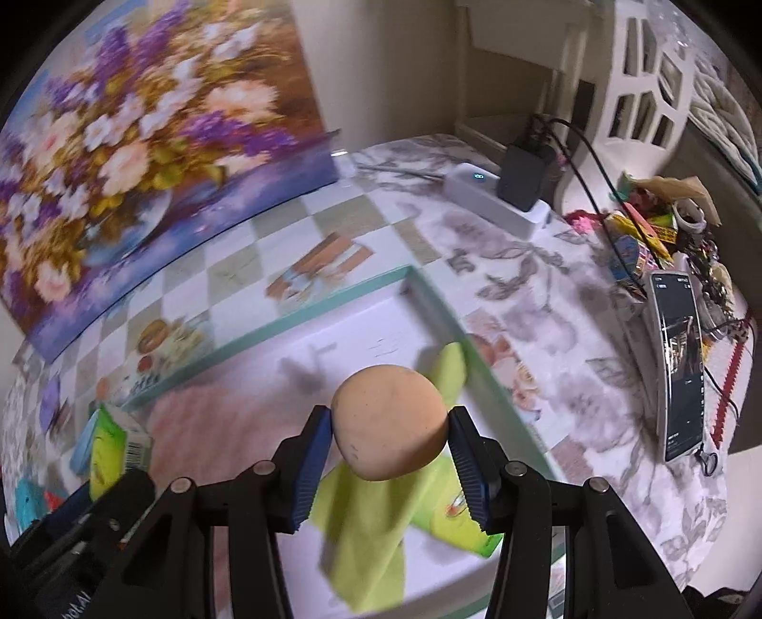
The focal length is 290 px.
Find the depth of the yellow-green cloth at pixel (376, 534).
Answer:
13.6 cm
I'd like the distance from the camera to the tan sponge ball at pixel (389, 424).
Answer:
10.8 cm
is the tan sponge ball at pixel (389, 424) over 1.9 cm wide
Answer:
Yes
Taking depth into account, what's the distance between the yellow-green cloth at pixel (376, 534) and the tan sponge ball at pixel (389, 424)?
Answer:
8.2 cm
